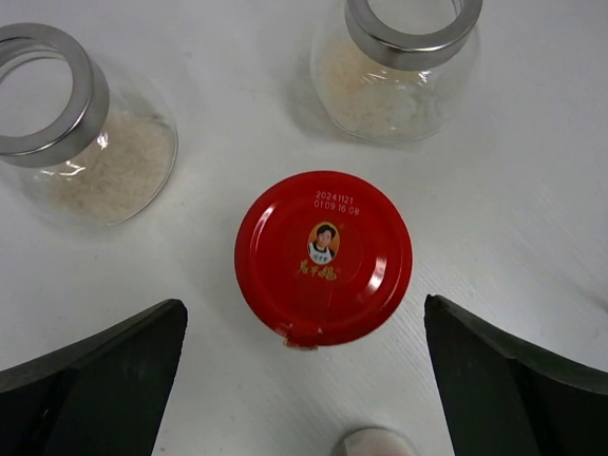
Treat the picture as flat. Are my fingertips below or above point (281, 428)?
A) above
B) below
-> A) above
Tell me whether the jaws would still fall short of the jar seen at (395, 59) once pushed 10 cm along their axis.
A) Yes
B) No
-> A) Yes
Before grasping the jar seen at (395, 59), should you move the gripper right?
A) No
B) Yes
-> B) Yes
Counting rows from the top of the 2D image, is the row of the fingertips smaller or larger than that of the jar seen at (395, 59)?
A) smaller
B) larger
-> B) larger
